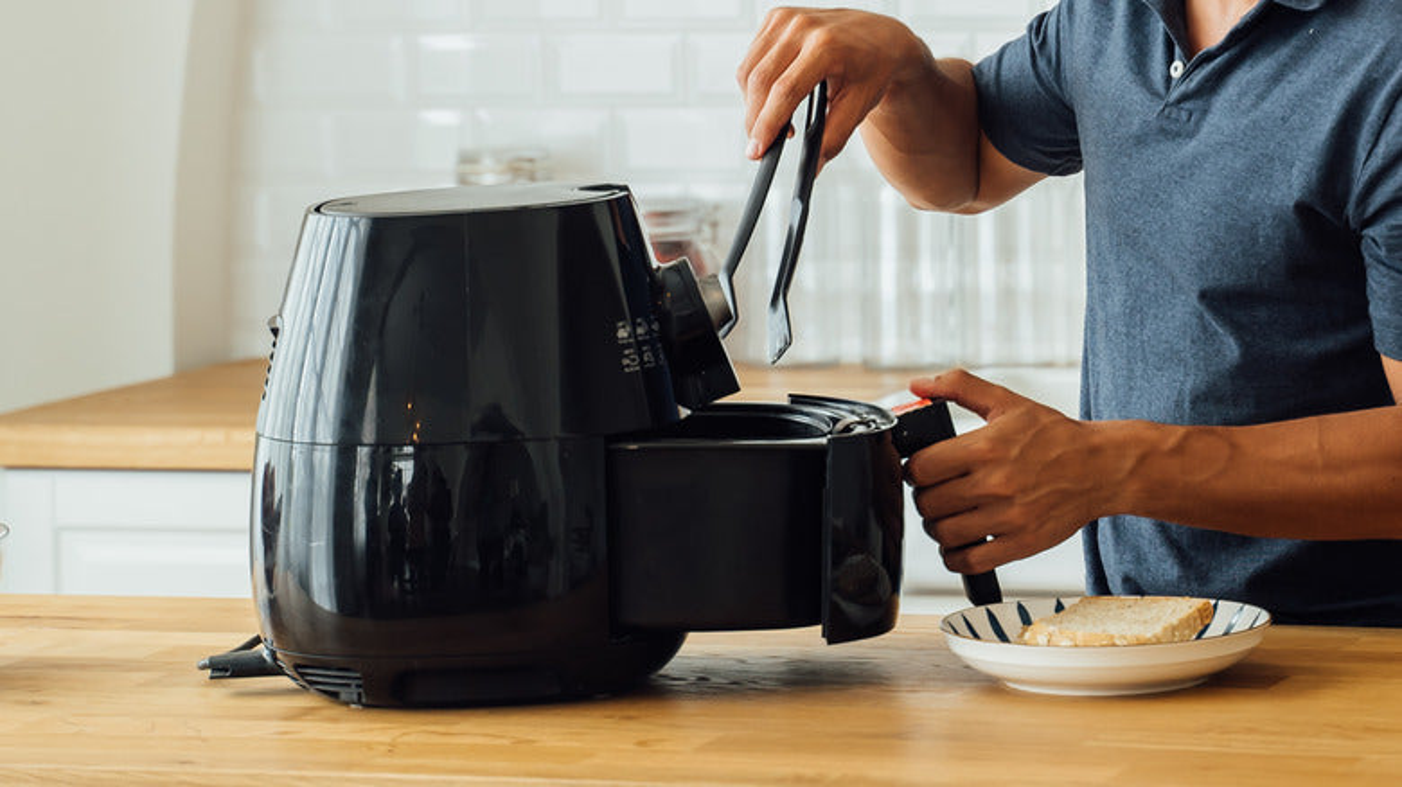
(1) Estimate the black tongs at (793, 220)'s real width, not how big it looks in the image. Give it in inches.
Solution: 1.5 in.
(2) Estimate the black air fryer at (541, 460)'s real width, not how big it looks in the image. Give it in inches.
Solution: 12.7 in.
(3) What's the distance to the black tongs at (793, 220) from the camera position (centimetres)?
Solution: 180.1 cm.
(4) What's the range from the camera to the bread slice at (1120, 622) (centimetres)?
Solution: 180.1 cm.
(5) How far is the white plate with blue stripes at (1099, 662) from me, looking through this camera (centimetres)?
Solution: 172.7 cm.
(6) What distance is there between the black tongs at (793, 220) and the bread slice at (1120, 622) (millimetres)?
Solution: 333 mm.
